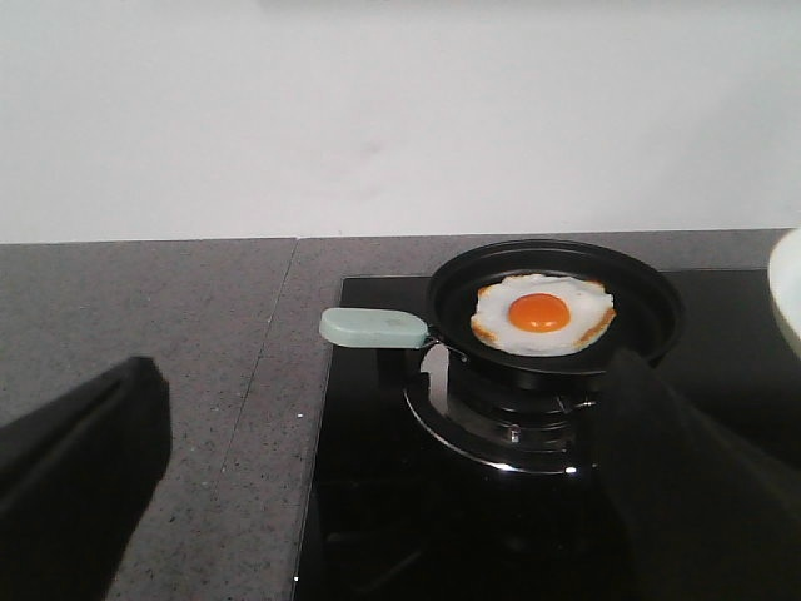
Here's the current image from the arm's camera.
Compare the pale green handle with the egg: which one is closer to the camera? Answer in JSON.
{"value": "pale green handle"}

What is the real-world size of the pale green handle at its longest? Use cm. Answer in JSON.
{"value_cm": 6.3}

I want to know how far the pale green handle at column 357, row 328 is from the egg at column 535, row 313. Use cm. Answer in JSON.
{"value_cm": 13.7}

